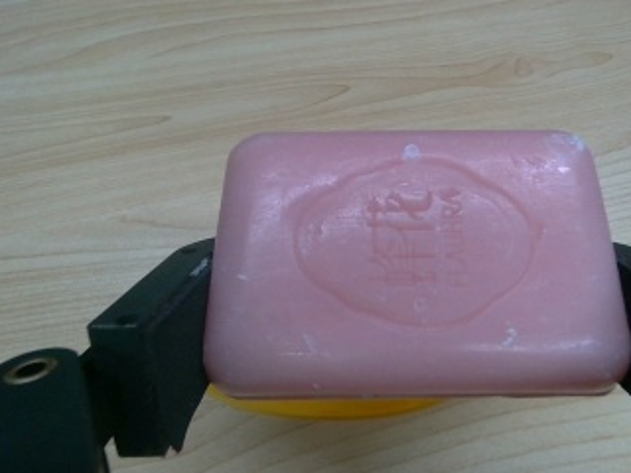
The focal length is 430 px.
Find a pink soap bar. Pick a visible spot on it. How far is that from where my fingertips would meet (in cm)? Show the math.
Where the fingertips would meet: at (401, 265), depth ≈ 11.4 cm
Pink soap bar: at (415, 276), depth ≈ 7.6 cm
Ahead = object depth − fingertip depth = 7.6 − 11.4 = -3.8 cm
Right of the fingertips ≈ -0.1 cm
Down from the fingertips ≈ 0.0 cm
Distance = √(ahead² + right² + down²) = √((-3.8)² + (-0.1)² + 0.0²) = 3.8 cm
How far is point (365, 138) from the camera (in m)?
0.085
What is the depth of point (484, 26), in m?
0.270
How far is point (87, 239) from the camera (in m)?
0.200
